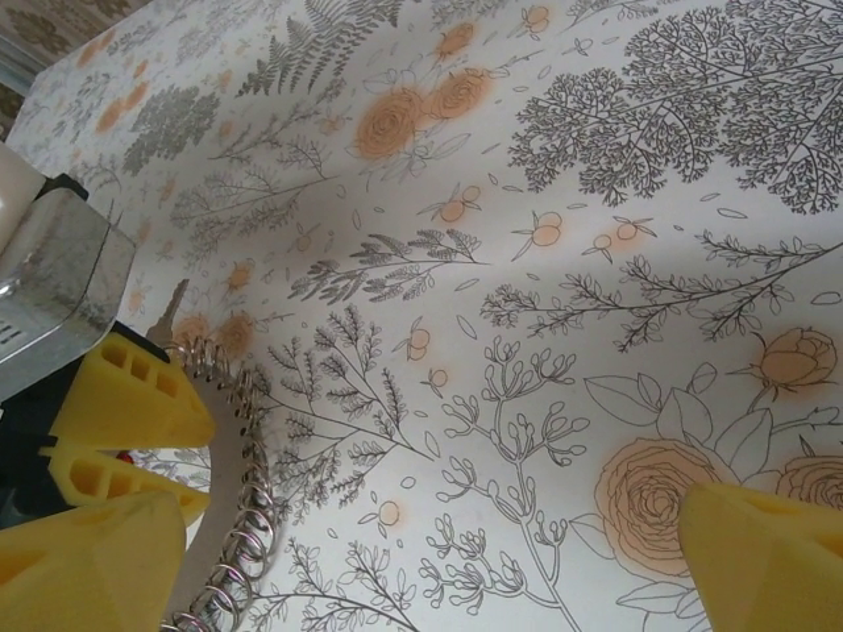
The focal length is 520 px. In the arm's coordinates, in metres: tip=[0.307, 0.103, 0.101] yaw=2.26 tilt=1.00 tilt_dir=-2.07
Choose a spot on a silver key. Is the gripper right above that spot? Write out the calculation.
Silver key: pixel (165, 328)
Spot straight below the gripper: (570, 531)
Gap right in the image ≈ -0.234 m
Gap up in the image ≈ 0.125 m
Image right, in the arm's axes = (cos(yaw), sin(yaw)) = (cos(2.26), sin(2.26)) = (-0.636, 0.772)
Image up, in the arm's axes = (-sin(yaw), cos(yaw)) = (-0.772, -0.636)
Move = gap right * image right + gap up * image up = -0.234 * (-0.636, 0.772) + 0.125 * (-0.772, -0.636) = (0.052, -0.260) m
Goal = tip + move = (0.307, 0.103) + (0.052, -0.260) = (0.359, -0.157) m
Distance to move = sqrt(0.052^2 + (-0.260)^2) = 0.265 m
Lined up (within 0.02 m)? 0.265 >= 0.02, so no
